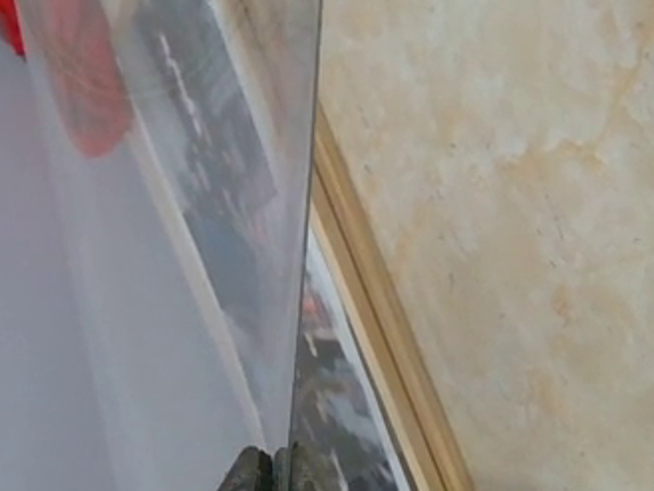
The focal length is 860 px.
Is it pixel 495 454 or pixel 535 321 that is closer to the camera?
pixel 535 321

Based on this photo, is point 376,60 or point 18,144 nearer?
point 376,60

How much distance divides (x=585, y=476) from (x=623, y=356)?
7.0 cm

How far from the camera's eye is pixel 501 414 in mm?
371

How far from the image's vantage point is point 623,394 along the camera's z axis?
0.287m

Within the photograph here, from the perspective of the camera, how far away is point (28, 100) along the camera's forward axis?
2.973 ft

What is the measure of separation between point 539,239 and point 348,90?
0.421ft

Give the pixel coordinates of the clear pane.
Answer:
[193,152]

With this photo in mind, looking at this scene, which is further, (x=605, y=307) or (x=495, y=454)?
(x=495, y=454)

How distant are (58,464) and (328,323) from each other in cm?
45.8

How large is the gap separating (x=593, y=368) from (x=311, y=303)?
9.91 inches

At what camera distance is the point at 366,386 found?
0.494m

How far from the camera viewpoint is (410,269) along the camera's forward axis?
1.314 feet

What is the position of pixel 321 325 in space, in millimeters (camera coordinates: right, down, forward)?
(-4, 50, 527)

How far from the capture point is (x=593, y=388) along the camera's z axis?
0.301 m

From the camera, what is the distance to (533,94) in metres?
0.277

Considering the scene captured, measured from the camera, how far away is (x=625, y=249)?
0.263m

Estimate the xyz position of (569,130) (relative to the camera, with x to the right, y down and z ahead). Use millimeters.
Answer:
(73, -34, 268)
